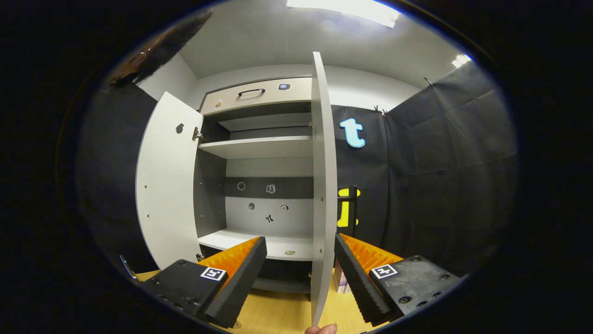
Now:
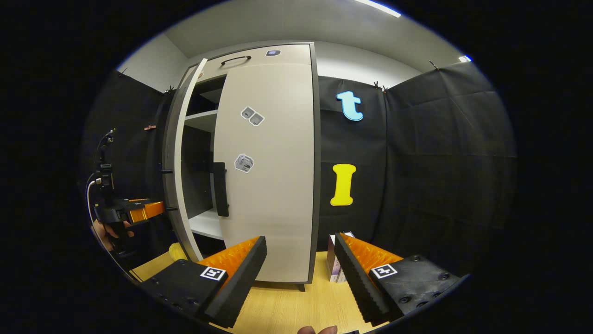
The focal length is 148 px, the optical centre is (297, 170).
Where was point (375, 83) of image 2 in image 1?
[375, 107]
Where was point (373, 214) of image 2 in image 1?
[378, 233]
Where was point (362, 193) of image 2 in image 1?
[368, 214]
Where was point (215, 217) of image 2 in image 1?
[228, 236]
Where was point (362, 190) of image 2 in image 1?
[367, 212]
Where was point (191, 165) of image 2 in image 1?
[208, 187]
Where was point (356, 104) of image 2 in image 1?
[358, 130]
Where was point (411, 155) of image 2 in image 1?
[411, 175]
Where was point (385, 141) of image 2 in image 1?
[387, 163]
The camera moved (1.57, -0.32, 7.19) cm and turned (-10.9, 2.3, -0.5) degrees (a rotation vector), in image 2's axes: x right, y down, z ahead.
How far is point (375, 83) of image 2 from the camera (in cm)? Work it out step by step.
In image 1: (375, 107)
Lens distortion: too large to triangulate
Depth by eye ~ 97.4 cm
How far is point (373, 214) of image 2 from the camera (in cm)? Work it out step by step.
In image 1: (378, 233)
Lens distortion: too large to triangulate
Depth by eye ~ 99.3 cm
